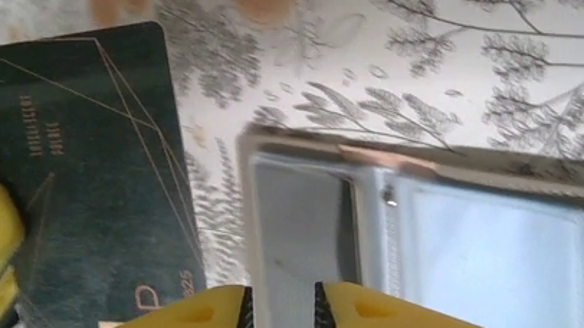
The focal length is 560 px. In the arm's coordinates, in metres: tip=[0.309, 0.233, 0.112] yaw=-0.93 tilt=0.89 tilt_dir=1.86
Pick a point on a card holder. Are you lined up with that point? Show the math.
Card holder: pixel (461, 253)
Where the gripper would land, going straight down: (536, 182)
Gap right in the picture ≈ -0.020 m
Gap up in the picture ≈ -0.027 m
Picture right, in the arm's axes = (cos(yaw), sin(yaw)) = (cos(-0.93), sin(-0.93)) = (0.598, -0.802)
Picture up, in the arm's axes = (-sin(yaw), cos(yaw)) = (0.802, 0.598)
Move = gap right × picture right + gap up × picture up = -0.020 × (0.598, -0.802) + (-0.027) × (0.802, 0.598) = (-0.034, 0.000) m
Target = tip + move = (0.309, 0.233) + (-0.034, 0.000) = (0.275, 0.233) m
Distance to move = √((-0.034)² + 0.000²) = 0.034 m
Lined up (within 0.02 m)? 0.034 ≥ 0.02, so no
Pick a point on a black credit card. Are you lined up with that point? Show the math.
Black credit card: pixel (94, 160)
Where the gripper would land, going straight down: (536, 182)
Gap right in the picture ≈ -0.054 m
Gap up in the picture ≈ 0.016 m
Picture right, in the arm's axes = (cos(yaw), sin(yaw)) = (cos(-0.93), sin(-0.93)) = (0.598, -0.802)
Picture up, in the arm's axes = (-sin(yaw), cos(yaw)) = (0.802, 0.598)
Move = gap right × picture right + gap up × picture up = -0.054 × (0.598, -0.802) + 0.016 × (0.802, 0.598) = (-0.019, 0.053) m
Target = tip + move = (0.309, 0.233) + (-0.019, 0.053) = (0.290, 0.286) m
Distance to move = √((-0.019)² + 0.053²) = 0.056 m
Lined up (within 0.02 m)? 0.056 ≥ 0.02, so no
